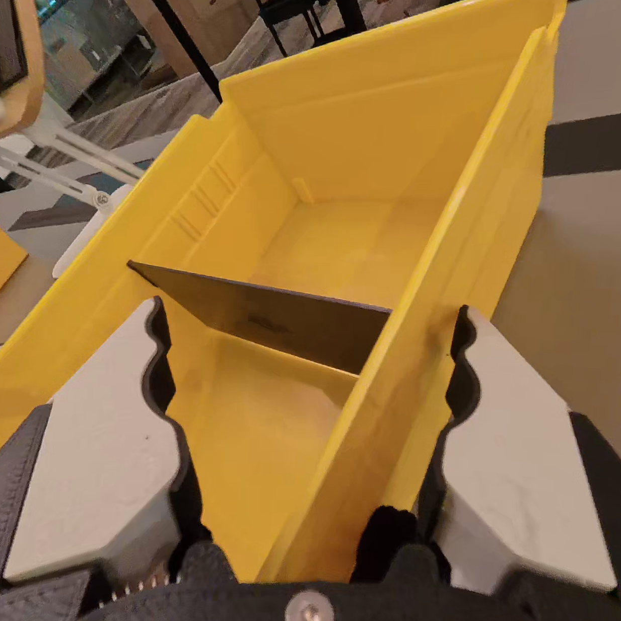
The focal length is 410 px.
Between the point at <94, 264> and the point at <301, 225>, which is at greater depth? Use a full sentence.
From the camera's viewpoint, the farther of the point at <94, 264> and the point at <301, 225> is the point at <301, 225>.

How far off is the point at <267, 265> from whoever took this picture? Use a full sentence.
Along the camera's viewing axis, the point at <267, 265> is 30.5 centimetres out.

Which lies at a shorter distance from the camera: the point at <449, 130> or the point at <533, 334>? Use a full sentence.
In the depth comparison of the point at <449, 130> and the point at <533, 334>, the closer one is the point at <533, 334>.

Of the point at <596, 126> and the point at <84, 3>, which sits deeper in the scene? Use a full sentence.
Checking the point at <596, 126> against the point at <84, 3>, the farther from the camera turns out to be the point at <84, 3>.

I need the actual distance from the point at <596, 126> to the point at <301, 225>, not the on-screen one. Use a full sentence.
The point at <301, 225> lies at a distance from the point at <596, 126> of about 19.1 centimetres.

